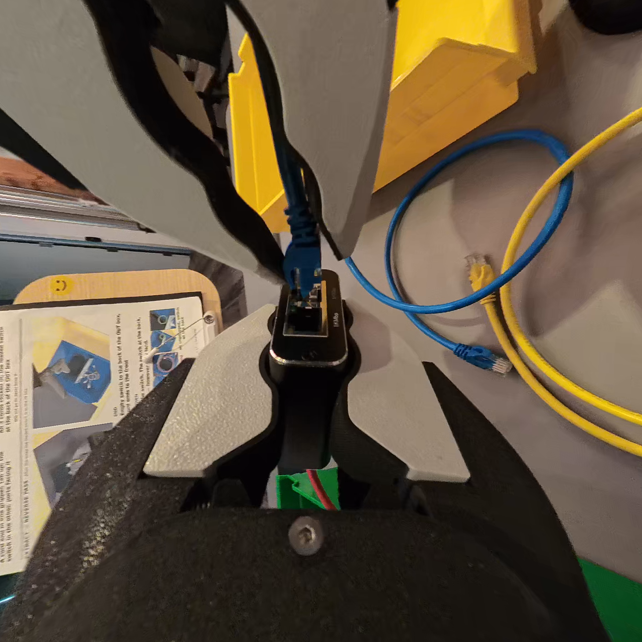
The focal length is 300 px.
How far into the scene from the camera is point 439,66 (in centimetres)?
16.7

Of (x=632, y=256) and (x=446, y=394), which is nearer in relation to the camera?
(x=446, y=394)

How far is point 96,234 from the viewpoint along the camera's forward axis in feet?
11.433

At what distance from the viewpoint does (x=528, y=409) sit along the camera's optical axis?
0.696ft

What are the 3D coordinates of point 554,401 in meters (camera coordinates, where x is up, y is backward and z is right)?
(-0.052, -0.192, 0.148)

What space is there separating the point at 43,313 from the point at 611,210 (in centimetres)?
52.6

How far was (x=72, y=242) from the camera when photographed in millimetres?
3346

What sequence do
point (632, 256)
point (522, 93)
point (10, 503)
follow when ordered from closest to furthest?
point (632, 256), point (522, 93), point (10, 503)

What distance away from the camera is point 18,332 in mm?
330

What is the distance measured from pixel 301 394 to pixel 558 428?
0.667 ft

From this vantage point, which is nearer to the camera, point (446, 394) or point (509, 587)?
point (509, 587)

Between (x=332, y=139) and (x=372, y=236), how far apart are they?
0.278 m

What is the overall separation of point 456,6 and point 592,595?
0.408m

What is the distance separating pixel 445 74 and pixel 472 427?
196mm

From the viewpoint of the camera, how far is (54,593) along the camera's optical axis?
4.3 cm

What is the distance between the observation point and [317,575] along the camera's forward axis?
0.044 m

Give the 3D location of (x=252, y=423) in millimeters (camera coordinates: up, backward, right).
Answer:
(-25, -72, -17)

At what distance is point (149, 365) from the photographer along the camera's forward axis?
0.357 m

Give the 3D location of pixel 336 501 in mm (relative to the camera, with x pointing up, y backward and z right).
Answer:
(-159, -256, 13)

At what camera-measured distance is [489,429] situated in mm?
74

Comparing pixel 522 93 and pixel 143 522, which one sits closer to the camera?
pixel 143 522

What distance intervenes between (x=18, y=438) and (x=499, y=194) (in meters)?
0.526

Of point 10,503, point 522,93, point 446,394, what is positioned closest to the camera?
point 446,394
